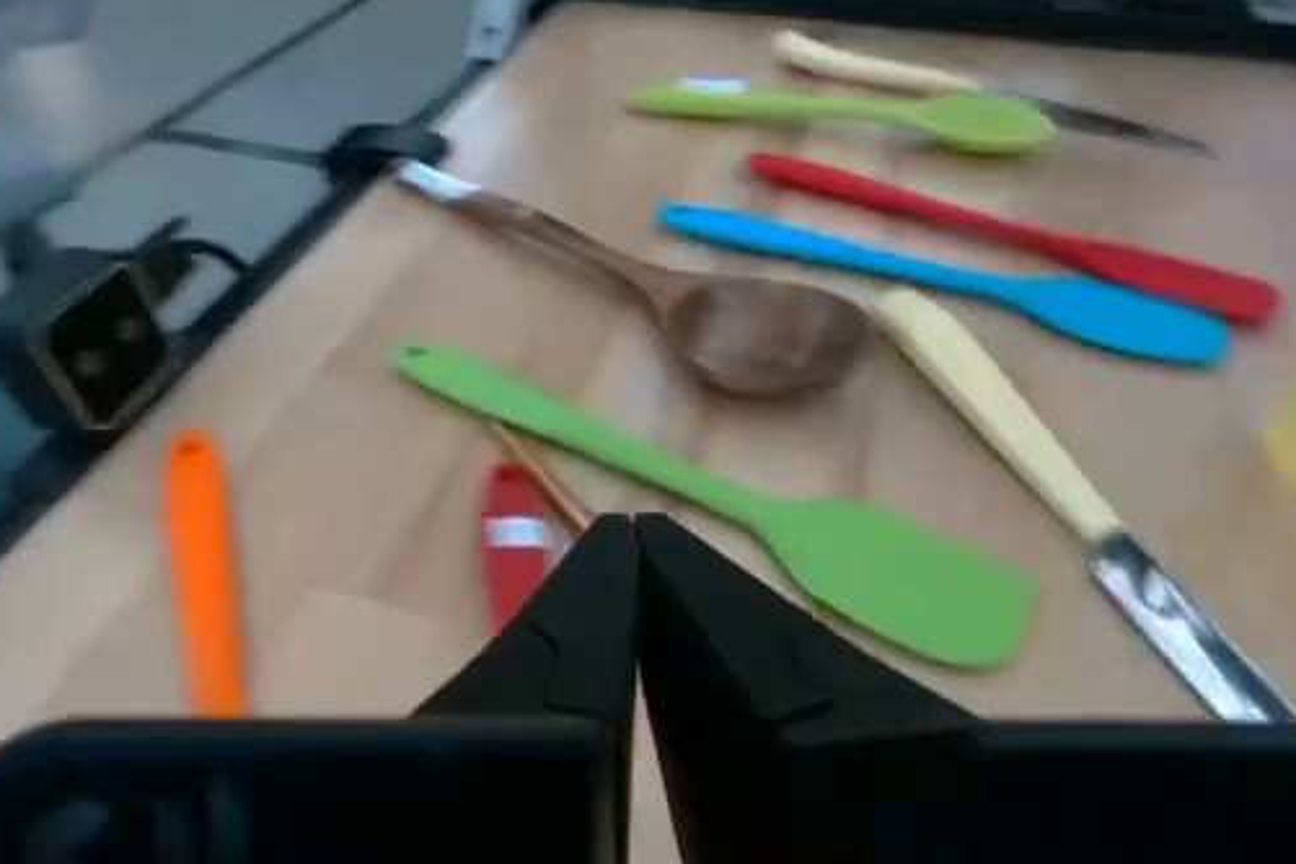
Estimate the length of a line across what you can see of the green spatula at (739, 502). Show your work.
Real size: about 20.9 cm
Opposite edges: (411, 345), (1023, 638)
Apparent size = sqrt((1023 - 411)^2 + (638 - 345)^2) = 679 px
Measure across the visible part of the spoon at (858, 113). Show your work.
Real size: about 19.9 cm
Opposite edges: (633, 95), (1053, 130)
Apparent size = sqrt((1053 - 633)^2 + (130 - 95)^2) = 421 px
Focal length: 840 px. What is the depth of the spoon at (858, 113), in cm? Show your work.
Distance from the camera = focal length * real size / apparent size = 840 * 19.9 / 421 = 39.7 cm
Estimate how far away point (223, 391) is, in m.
0.29
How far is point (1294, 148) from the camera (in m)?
0.38
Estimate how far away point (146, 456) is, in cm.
27.4
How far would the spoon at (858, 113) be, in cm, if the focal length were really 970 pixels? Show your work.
Distance from the camera = focal length * real size / apparent size = 970 * 19.9 / 421 = 45.9 cm
